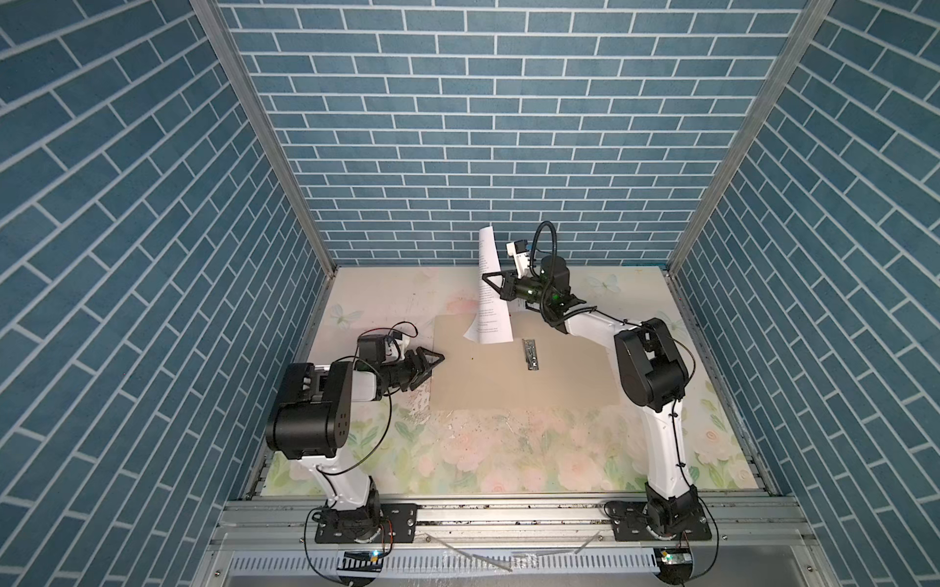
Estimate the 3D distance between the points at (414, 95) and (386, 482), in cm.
89.6
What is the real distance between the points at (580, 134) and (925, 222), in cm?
64.8
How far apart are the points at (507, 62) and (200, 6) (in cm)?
61.2
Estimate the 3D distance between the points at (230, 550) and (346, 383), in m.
0.532
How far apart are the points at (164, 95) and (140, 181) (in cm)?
17.1
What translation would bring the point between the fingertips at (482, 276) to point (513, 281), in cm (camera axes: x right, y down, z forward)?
7.4, 1.6, -8.3
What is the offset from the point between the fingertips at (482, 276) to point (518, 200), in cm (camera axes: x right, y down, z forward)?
10.3, -23.6, 13.9
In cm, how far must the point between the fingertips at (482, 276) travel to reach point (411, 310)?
30.9
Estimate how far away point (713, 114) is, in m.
0.893
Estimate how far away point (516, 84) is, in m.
0.831
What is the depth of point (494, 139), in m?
0.932
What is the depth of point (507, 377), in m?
0.954
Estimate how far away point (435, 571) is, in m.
0.702
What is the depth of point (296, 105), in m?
0.869
